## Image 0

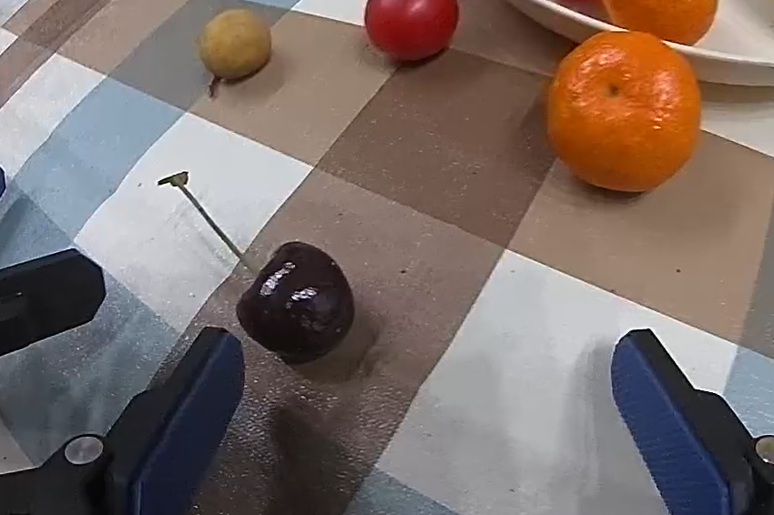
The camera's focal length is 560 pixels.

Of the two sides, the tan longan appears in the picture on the left.
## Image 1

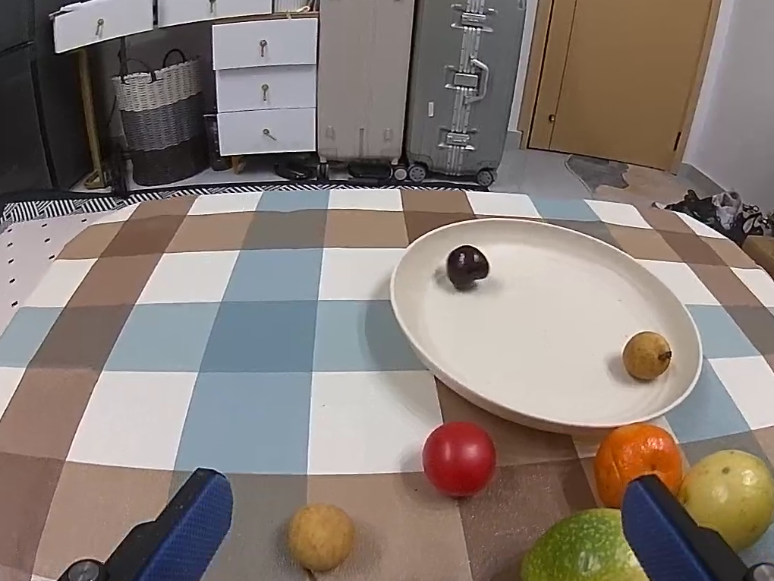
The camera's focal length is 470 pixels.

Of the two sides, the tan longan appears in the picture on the right.
